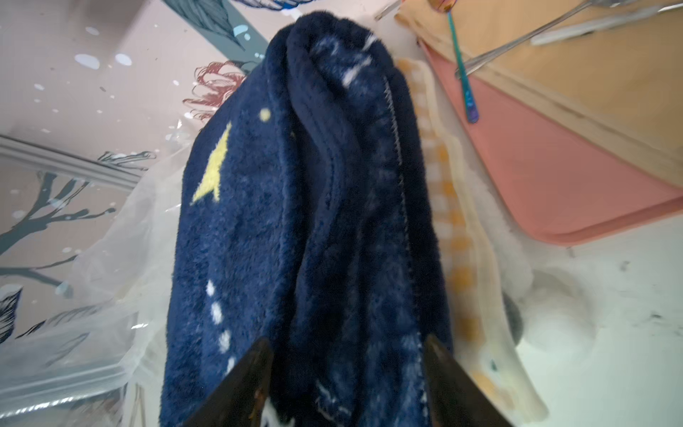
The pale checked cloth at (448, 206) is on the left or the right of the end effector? right
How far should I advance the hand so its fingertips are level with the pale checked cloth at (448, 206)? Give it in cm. 9.8 cm
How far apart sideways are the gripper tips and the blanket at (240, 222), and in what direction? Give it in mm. 78 mm left
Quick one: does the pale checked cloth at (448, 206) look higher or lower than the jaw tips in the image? higher
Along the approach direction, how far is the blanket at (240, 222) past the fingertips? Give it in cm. 9.3 cm
